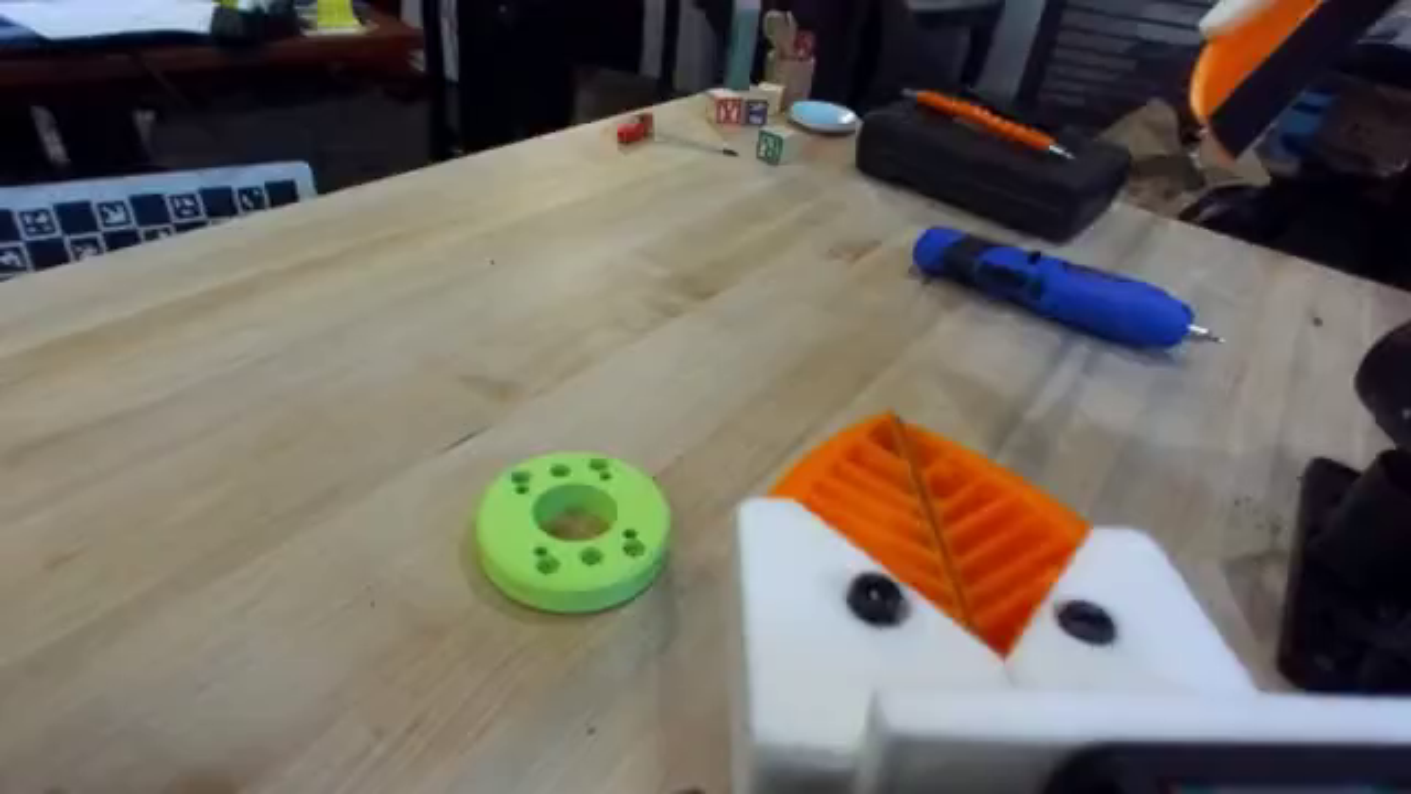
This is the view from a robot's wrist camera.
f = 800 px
- true width of the blue screwdriver: 5 cm
- distance from camera to the blue screwdriver: 60 cm
- line length the blue screwdriver at [1054, 287] to the black case at [995, 164]: 20 cm
